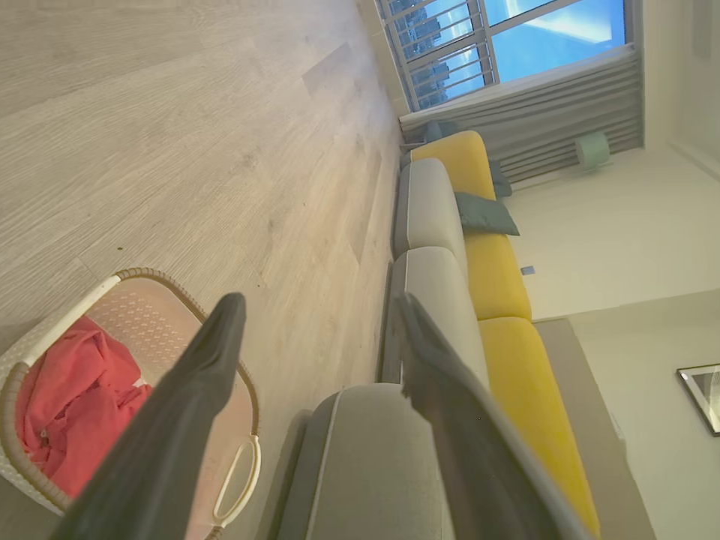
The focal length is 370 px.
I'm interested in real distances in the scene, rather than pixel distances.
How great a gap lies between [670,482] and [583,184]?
8.506 feet

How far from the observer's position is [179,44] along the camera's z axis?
0.762m

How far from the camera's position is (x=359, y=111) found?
7.457ft

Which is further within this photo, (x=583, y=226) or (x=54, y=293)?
(x=583, y=226)

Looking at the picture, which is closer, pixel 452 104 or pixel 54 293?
pixel 54 293

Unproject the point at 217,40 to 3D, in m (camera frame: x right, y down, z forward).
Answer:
(-0.376, -0.607, 0.907)

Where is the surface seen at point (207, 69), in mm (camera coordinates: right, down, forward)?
(-372, -490, 842)

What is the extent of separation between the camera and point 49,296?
42.5cm

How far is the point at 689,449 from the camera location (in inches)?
80.42

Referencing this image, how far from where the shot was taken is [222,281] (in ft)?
2.434

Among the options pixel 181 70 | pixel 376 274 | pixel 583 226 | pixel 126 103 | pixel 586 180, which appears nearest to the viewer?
pixel 126 103

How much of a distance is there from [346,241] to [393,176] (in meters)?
1.415

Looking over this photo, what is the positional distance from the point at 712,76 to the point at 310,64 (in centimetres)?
356.9

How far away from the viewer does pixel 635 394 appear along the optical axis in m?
2.341

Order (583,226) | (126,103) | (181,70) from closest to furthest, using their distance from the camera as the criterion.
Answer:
(126,103) < (181,70) < (583,226)

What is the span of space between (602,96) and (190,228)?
4033mm

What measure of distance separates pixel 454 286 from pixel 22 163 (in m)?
1.584

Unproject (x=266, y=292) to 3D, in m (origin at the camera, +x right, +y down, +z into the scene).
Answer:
(-0.230, 0.056, 0.880)

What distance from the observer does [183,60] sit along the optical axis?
761 mm

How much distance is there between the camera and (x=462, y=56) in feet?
12.308

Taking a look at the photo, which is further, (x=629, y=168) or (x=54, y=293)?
(x=629, y=168)

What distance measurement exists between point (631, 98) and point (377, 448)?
13.458ft

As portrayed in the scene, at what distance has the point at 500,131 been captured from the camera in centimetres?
372.5
